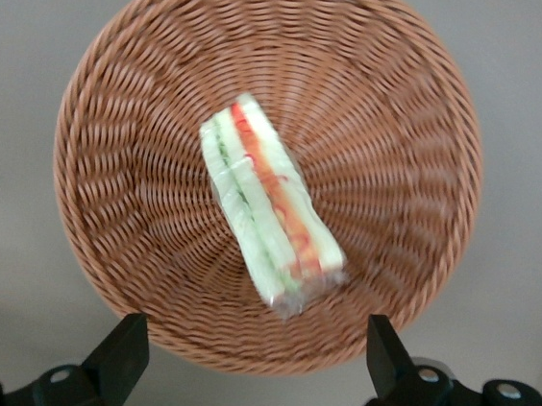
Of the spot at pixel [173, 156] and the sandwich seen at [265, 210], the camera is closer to the sandwich seen at [265, 210].
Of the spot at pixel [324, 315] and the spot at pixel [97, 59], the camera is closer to the spot at pixel [97, 59].
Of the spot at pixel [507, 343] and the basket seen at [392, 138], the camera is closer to the basket seen at [392, 138].
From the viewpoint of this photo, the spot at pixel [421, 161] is 0.277 m away.
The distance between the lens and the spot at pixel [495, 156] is 0.294 m.
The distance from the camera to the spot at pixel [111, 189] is 0.289 m.
